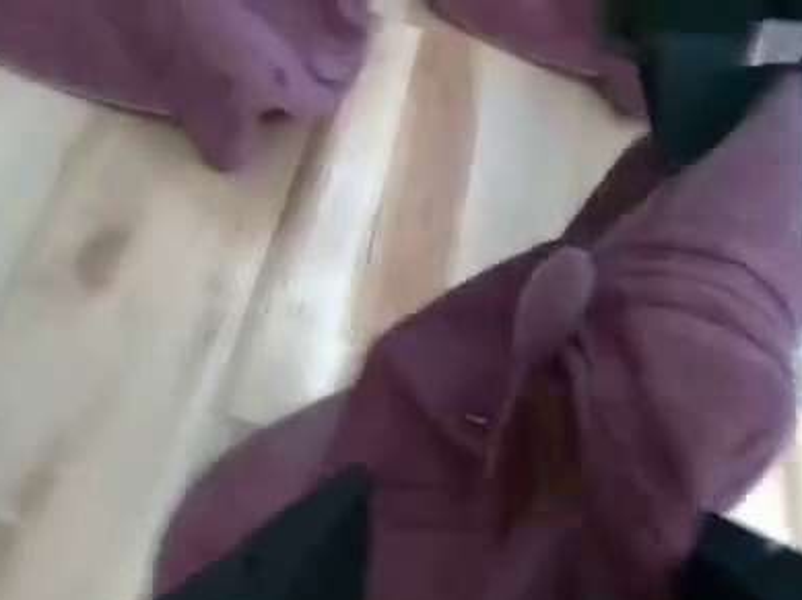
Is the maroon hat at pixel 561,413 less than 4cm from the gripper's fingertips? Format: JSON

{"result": true}

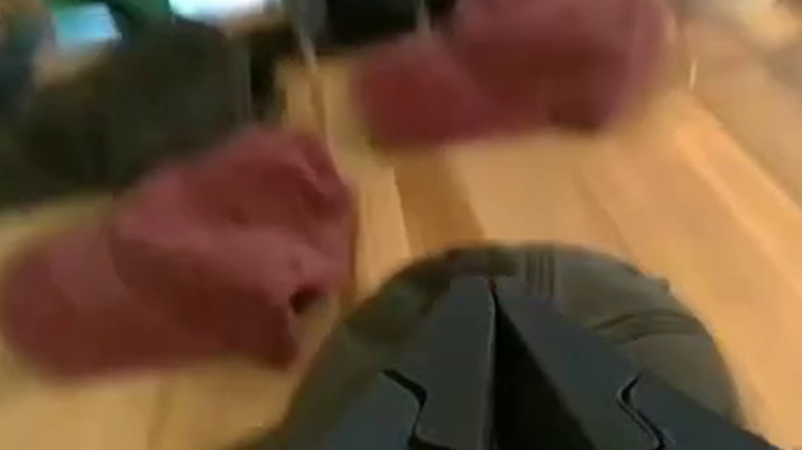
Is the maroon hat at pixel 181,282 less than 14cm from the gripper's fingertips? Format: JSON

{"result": false}

